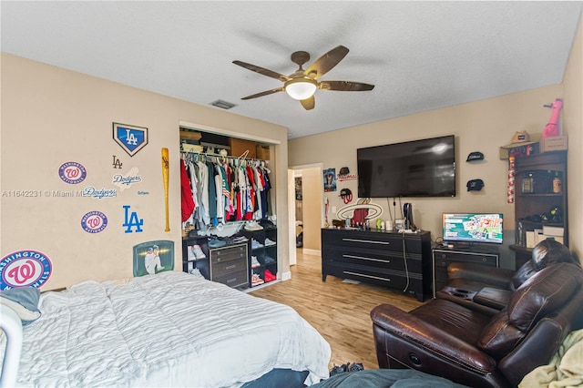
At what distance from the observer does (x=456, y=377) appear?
143 cm

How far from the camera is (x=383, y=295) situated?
373 cm

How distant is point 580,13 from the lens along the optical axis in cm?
180

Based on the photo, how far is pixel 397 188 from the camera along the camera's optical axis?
4.15m

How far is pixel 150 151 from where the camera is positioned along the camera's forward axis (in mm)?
3039

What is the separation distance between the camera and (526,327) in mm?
1312

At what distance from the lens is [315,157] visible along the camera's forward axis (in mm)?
5301

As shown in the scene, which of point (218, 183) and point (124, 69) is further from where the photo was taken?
point (218, 183)

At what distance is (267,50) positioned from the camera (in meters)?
2.24

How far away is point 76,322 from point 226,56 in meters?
2.19

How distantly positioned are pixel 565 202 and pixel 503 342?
2.08 m

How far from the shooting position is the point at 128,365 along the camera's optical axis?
4.02 feet

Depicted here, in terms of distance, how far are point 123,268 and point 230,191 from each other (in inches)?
60.9

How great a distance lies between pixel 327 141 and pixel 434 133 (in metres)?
1.83

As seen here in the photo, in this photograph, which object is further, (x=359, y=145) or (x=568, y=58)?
(x=359, y=145)

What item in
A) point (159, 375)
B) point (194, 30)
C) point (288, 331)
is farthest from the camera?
point (194, 30)

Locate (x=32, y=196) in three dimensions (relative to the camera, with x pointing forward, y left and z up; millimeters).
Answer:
(2312, 2186, -19)

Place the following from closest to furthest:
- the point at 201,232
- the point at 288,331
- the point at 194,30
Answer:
1. the point at 288,331
2. the point at 194,30
3. the point at 201,232

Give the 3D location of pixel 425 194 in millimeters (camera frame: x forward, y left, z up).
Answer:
(3889, -1906, -6)

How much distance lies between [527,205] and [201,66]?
3738mm

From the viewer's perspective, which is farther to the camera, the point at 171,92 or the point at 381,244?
the point at 381,244

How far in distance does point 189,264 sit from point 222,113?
2058 millimetres

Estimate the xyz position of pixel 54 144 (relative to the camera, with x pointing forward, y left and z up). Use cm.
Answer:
(242, 209, 44)
